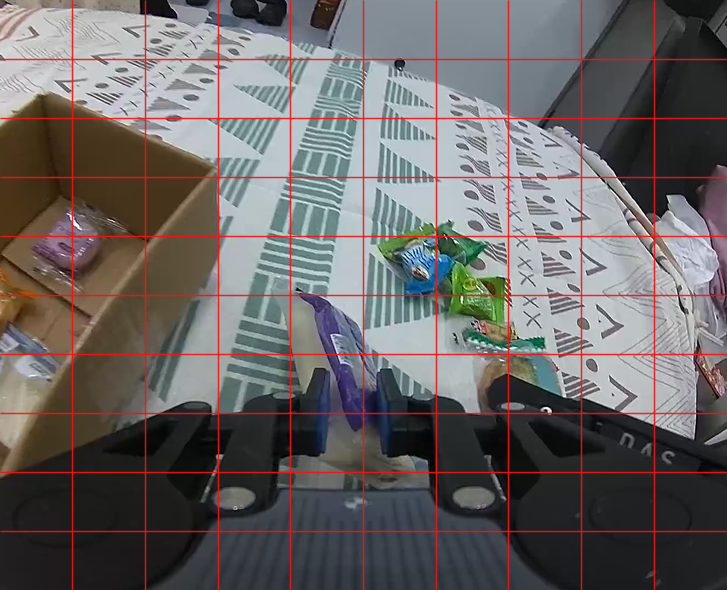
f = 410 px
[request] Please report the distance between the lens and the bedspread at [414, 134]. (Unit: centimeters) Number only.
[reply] 45.4
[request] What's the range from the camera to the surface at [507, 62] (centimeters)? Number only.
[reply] 131.5
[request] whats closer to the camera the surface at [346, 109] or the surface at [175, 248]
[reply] surface at [175, 248]
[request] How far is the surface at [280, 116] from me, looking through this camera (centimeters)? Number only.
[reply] 40.1
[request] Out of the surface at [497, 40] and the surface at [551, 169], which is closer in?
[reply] surface at [551, 169]
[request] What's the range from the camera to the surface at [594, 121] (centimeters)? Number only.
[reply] 117.2
